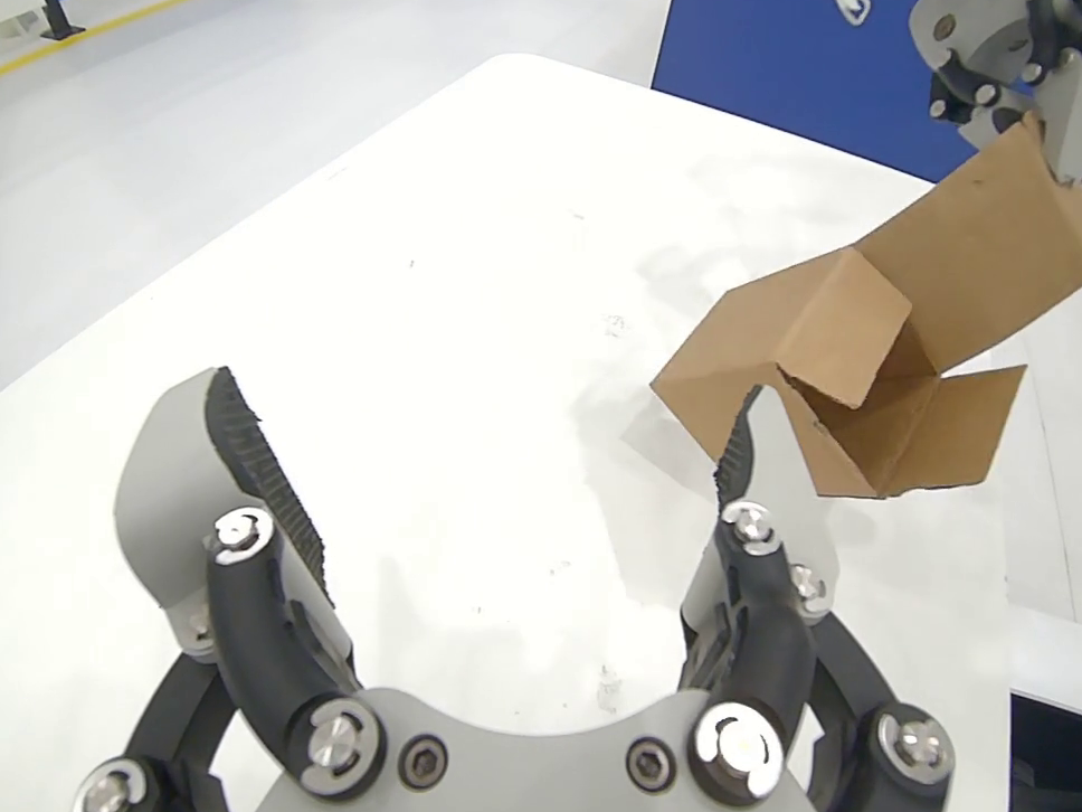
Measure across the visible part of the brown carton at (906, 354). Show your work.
True size ~ 12.7 cm
Edges: (845, 248), (979, 481)
Apparent size = sqrt((979 - 845)**2 + (481 - 248)**2) = 269 px
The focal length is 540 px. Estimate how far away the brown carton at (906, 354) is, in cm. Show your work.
Distance from the camera = focal length * true size / apparent size = 540 * 12.7 / 269 = 25.5 cm
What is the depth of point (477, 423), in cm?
33.8
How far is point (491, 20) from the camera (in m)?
2.64
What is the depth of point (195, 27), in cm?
234.8
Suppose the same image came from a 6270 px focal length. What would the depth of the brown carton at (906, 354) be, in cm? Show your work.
Distance from the camera = focal length * true size / apparent size = 6270 * 12.7 / 269 = 296.0 cm
